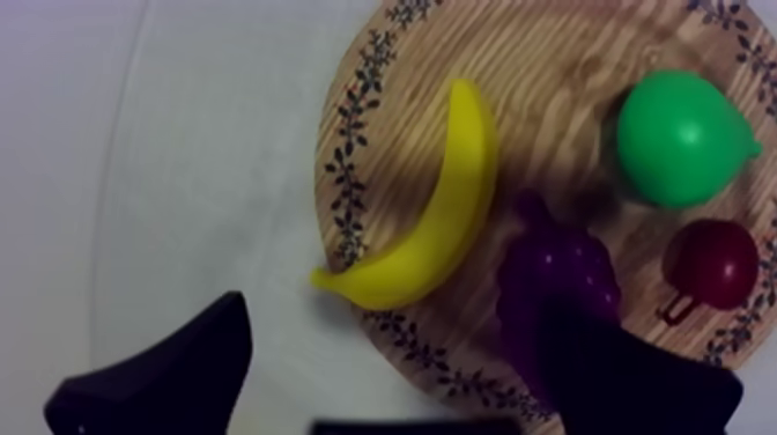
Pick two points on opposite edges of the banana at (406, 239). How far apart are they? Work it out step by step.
True size ~ 13.9 cm
Edges: (358, 306), (493, 119)
Size in pixels = sqrt((493 - 358)**2 + (306 - 119)**2) = 231 px
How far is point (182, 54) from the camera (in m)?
0.329
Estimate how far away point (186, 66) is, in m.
0.329
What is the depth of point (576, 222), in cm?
25.5
